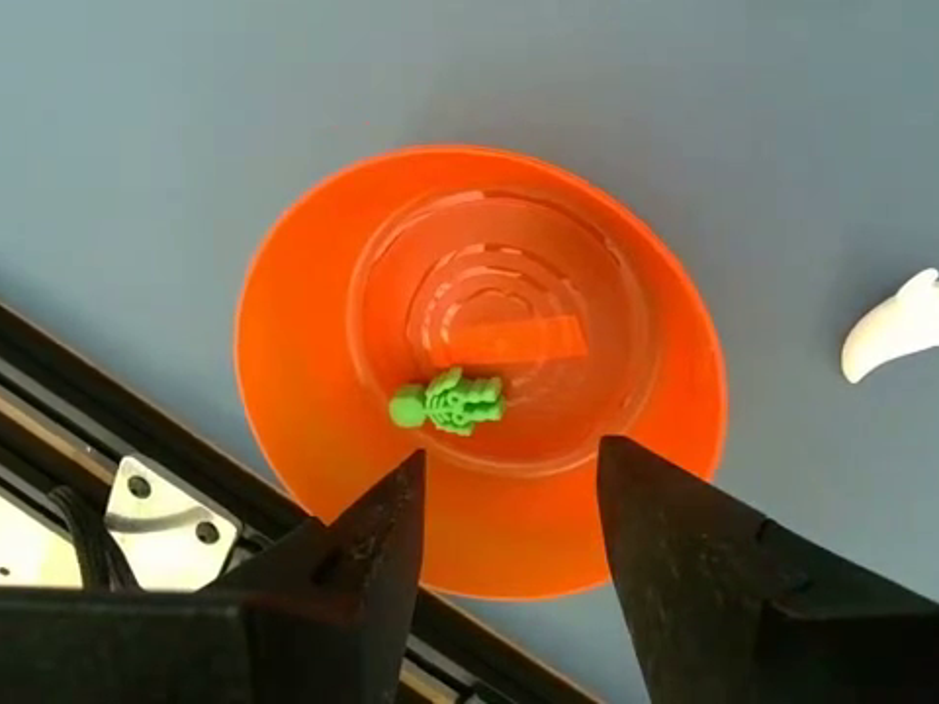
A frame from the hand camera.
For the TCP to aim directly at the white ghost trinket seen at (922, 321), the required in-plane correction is 103 millimetres to the right and 13 millimetres up.
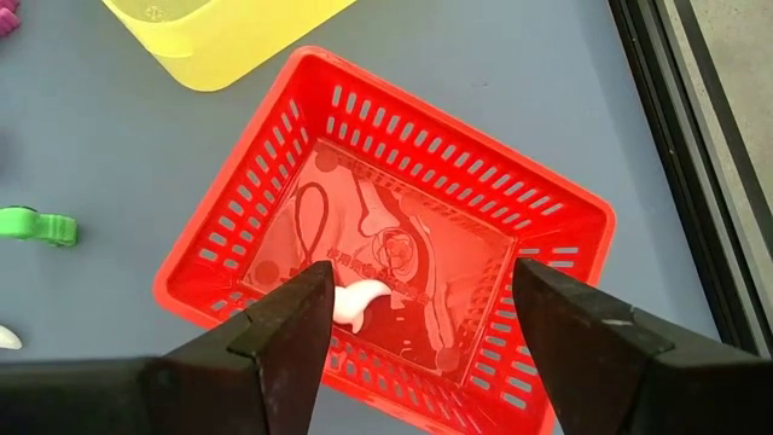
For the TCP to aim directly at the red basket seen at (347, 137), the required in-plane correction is 30 millimetres to the left and 24 millimetres up.
